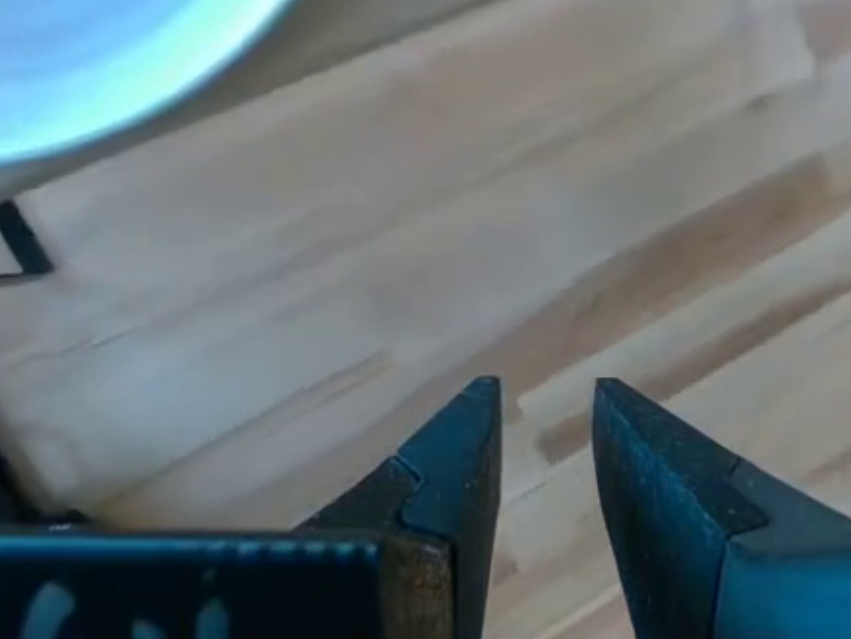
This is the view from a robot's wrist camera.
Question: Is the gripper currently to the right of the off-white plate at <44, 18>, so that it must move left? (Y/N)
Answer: Y.

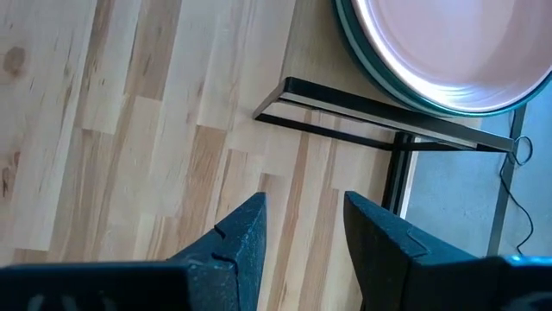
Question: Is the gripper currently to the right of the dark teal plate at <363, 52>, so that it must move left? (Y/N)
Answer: N.

